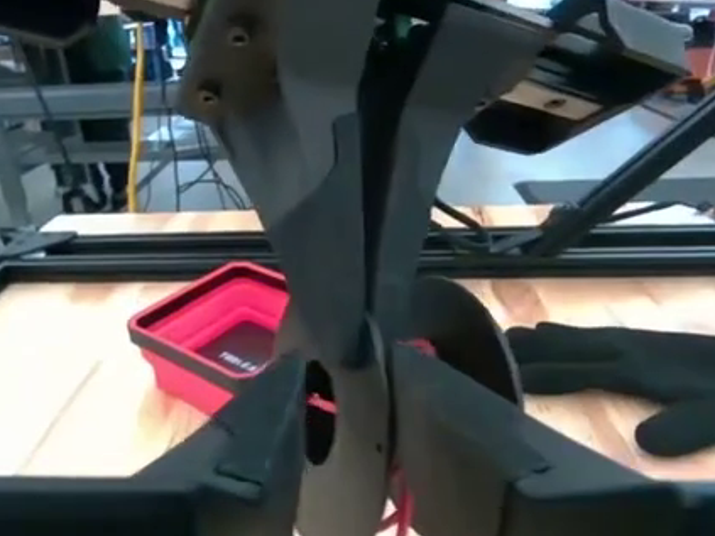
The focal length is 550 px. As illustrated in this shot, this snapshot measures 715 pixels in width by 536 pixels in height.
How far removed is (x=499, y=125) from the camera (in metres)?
0.19

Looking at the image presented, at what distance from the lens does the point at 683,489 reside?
0.04 metres

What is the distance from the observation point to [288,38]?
0.336 feet

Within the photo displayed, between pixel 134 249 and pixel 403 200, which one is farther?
pixel 134 249

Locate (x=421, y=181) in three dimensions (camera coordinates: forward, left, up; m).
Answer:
(0.120, -0.013, 0.018)

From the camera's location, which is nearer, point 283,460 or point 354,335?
point 283,460

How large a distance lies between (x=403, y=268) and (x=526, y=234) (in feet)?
1.39

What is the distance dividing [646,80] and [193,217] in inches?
21.60

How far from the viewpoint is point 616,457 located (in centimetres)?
31.9

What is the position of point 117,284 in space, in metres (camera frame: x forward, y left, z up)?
(0.495, 0.227, -0.016)

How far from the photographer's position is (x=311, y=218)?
0.11 meters

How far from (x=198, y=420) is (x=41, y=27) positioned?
0.27 metres

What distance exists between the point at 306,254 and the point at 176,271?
42.0 centimetres

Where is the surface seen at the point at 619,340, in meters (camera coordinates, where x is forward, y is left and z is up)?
(0.386, -0.174, -0.049)

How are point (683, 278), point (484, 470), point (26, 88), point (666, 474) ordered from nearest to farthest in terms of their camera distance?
point (484, 470) < point (666, 474) < point (683, 278) < point (26, 88)

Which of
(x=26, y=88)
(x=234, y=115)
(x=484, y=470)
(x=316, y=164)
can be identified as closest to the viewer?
(x=484, y=470)

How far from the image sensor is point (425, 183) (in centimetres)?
12.0

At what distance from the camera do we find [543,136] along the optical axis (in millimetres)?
191

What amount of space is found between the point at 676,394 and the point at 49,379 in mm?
412

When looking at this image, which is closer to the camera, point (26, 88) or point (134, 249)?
point (134, 249)

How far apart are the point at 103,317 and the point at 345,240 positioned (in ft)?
1.30

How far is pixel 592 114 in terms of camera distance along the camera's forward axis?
0.17 m

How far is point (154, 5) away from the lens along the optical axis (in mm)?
117
